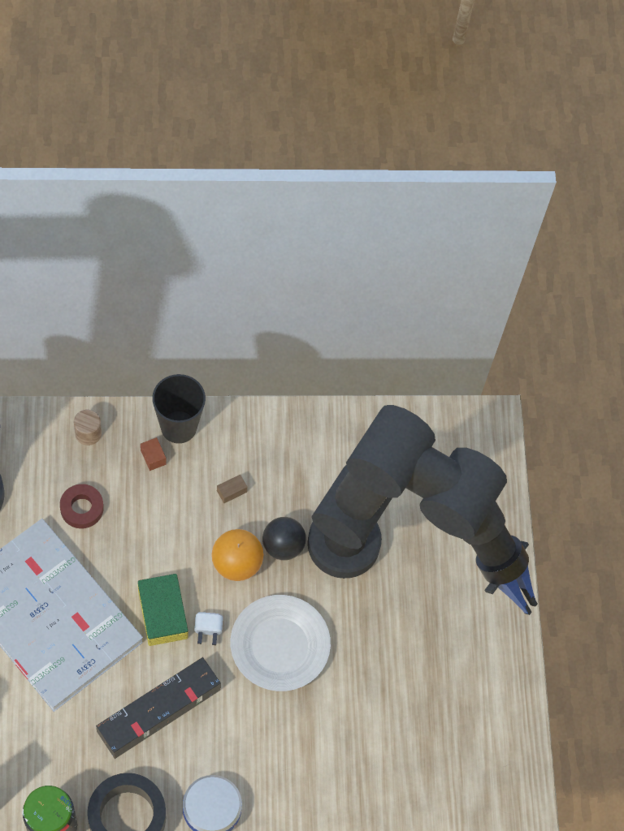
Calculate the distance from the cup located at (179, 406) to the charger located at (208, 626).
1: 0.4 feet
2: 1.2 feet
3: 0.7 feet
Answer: 2: 1.2 feet
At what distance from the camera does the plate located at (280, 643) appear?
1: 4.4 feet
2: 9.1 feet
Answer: 2: 9.1 feet
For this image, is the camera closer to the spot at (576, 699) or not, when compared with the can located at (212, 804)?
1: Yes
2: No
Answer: 2: No
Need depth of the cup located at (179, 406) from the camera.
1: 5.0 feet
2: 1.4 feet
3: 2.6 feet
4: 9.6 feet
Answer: 4: 9.6 feet
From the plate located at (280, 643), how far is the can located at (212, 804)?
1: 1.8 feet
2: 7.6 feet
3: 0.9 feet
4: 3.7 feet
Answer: 3: 0.9 feet
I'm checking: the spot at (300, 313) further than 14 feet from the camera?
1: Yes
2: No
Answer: 2: No
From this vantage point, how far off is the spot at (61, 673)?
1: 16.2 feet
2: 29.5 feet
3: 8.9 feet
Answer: 3: 8.9 feet
